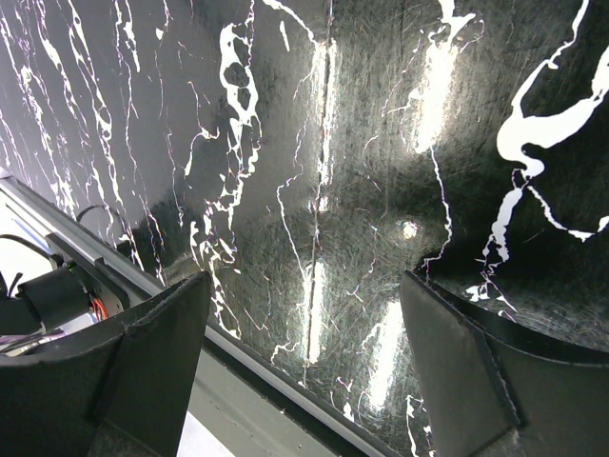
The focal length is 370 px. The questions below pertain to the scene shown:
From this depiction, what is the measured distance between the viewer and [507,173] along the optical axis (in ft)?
0.381

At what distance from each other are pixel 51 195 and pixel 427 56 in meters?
0.469

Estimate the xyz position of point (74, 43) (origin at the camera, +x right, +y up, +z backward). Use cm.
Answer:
(-16.7, 13.5, -26.3)

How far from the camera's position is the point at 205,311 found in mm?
144

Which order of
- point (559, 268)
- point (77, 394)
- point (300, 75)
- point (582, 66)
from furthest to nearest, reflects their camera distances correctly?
1. point (300, 75)
2. point (559, 268)
3. point (582, 66)
4. point (77, 394)

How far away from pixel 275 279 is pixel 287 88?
0.106 m

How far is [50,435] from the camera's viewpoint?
0.061 metres

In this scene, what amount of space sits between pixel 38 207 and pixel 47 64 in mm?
268

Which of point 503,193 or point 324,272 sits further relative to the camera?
point 324,272

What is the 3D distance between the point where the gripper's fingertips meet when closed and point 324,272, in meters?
0.039

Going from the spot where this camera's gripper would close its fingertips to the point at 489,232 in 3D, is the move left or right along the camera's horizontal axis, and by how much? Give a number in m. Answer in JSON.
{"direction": "right", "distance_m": 0.064}

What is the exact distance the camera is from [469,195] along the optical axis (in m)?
0.127

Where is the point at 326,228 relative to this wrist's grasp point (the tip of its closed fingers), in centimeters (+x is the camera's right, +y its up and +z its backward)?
(1.0, 2.1, -2.6)

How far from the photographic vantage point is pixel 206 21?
0.174 meters

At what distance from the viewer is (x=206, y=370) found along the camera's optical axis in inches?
12.96

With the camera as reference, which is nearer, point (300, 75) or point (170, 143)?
point (300, 75)

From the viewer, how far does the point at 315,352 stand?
0.217 metres

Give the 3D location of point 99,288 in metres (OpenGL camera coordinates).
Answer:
(-0.235, -0.062, -0.416)

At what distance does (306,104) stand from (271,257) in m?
0.089

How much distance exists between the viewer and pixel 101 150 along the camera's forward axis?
0.988 ft

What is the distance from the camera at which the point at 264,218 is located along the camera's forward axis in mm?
201

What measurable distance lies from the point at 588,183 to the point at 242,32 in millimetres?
144

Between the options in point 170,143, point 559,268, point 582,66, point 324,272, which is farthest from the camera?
point 170,143

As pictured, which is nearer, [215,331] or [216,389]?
[215,331]

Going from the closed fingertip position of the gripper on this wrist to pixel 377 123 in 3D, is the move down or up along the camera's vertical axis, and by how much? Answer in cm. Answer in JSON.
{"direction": "up", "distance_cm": 6.0}

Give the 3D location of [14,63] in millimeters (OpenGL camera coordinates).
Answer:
(-281, 162, -353)
